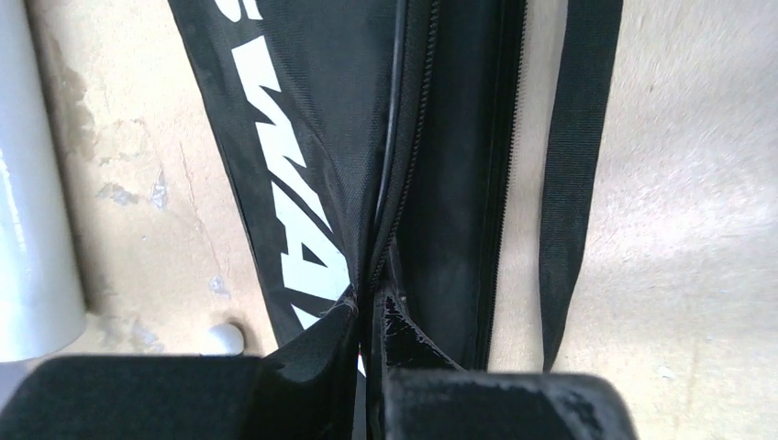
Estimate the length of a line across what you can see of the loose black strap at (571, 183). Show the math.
True size ≈ 1.9 cm
Opposite edges: (544, 180), (593, 187)
Size in the image = sqrt((593 - 544)^2 + (187 - 180)^2) = 49 px
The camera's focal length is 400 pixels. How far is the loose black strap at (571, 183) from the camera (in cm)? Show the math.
Depth = focal length * true size / size in the image = 400 * 1.9 / 49 = 15.5 cm
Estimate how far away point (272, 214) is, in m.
0.219
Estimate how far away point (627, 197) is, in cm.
15.4
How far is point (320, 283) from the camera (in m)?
0.224
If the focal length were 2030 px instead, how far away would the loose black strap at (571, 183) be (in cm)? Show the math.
Depth = focal length * true size / size in the image = 2030 * 1.9 / 49 = 78.7 cm
